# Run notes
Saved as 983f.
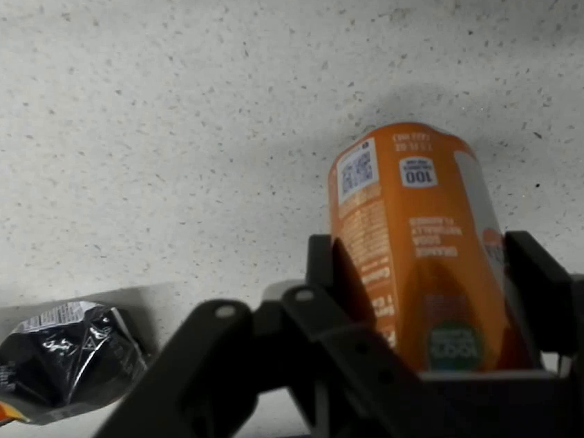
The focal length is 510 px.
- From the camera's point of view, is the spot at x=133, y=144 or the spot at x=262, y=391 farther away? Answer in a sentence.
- Checking the spot at x=262, y=391 against the spot at x=133, y=144, the farther from the camera turns out to be the spot at x=133, y=144.
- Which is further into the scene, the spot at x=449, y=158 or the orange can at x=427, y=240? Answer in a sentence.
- In terms of distance to the camera, between the spot at x=449, y=158 and the orange can at x=427, y=240 the larger belongs to the spot at x=449, y=158.
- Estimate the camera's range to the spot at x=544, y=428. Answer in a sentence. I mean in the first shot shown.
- Measured from the camera, the spot at x=544, y=428 is 8.3 centimetres away.
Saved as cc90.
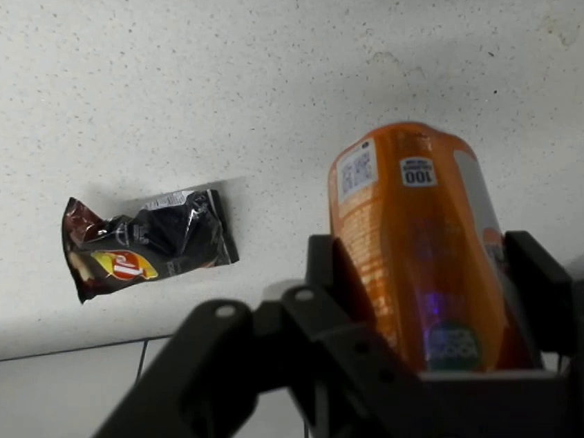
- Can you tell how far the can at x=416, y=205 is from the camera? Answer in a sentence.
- The can at x=416, y=205 appears at a camera distance of 13.8 centimetres.
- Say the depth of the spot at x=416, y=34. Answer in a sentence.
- The z-distance from the camera to the spot at x=416, y=34 is 37.4 centimetres.
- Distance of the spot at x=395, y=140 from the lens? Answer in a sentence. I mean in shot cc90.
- The distance between the lens and the spot at x=395, y=140 is 15.6 centimetres.
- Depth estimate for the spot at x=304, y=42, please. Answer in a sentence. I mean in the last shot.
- The spot at x=304, y=42 lies at roughly 38.0 centimetres from the camera.
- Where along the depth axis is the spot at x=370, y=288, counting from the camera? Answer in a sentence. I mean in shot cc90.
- The z-distance from the camera to the spot at x=370, y=288 is 13.1 centimetres.
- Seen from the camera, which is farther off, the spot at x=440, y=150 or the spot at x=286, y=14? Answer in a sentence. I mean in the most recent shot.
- Looking at the spot at x=440, y=150 and the spot at x=286, y=14, the one further back is the spot at x=286, y=14.
